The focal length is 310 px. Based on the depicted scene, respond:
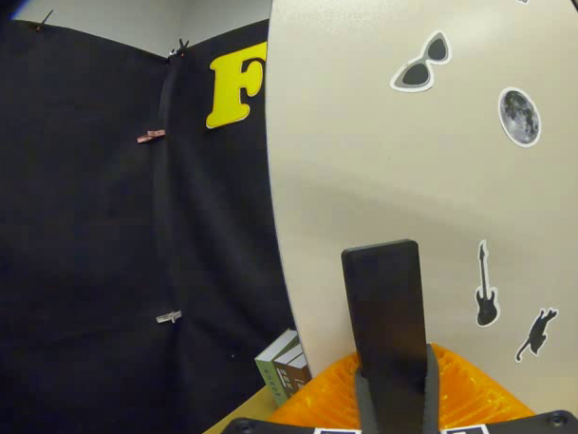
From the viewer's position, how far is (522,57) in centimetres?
10.7

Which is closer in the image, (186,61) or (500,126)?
(500,126)

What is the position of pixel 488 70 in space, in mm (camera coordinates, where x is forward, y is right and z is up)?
(113, 89, 84)

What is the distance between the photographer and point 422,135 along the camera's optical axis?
0.12 metres

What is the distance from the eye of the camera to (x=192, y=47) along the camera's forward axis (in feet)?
2.90

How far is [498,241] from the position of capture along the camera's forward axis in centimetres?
11.4

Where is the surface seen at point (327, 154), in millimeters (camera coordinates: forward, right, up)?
(128, 15, 30)

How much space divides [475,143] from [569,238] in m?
0.08

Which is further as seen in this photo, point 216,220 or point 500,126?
point 216,220

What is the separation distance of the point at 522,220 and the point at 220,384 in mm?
1061

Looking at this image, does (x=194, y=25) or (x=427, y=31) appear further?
(x=194, y=25)

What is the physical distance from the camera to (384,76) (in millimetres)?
123

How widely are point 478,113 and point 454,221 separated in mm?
60

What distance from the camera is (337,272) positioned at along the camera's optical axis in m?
0.12

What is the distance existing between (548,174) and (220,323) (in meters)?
0.94

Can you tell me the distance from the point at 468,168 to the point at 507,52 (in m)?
0.08

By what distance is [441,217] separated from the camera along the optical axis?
11.9 centimetres

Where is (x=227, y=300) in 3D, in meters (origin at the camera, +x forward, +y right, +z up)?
(0.874, -0.194, -0.270)

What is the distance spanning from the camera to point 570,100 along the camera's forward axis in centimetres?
10.1

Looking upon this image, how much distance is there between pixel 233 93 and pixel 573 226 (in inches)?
35.15

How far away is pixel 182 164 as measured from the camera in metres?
0.89
